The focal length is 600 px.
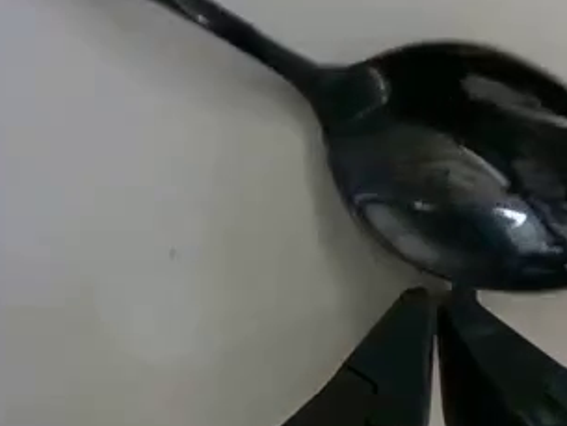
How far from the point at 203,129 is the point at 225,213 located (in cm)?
1.5

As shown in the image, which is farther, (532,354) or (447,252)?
(447,252)

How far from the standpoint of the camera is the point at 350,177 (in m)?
0.101

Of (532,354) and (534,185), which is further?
(534,185)

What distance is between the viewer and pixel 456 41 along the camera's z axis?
0.099m

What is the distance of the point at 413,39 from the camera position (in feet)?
0.350

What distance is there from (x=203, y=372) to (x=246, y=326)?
0.011 meters

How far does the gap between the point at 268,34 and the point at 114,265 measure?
0.047m

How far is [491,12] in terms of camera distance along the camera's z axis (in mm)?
107

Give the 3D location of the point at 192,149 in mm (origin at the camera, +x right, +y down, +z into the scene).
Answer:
(-15, -11, 107)

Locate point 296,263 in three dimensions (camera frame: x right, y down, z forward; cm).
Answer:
(0.3, 0.9, 10.7)

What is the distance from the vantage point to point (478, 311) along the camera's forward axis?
8.9cm

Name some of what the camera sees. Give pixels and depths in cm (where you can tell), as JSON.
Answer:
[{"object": "tray floor", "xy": [79, 263]}, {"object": "dark spoon", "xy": [486, 205], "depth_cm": 9.6}]

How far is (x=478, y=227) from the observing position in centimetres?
9.6

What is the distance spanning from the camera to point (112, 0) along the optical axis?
0.353 ft

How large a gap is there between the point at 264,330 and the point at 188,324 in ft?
0.042

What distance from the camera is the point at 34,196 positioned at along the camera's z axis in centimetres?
10.7
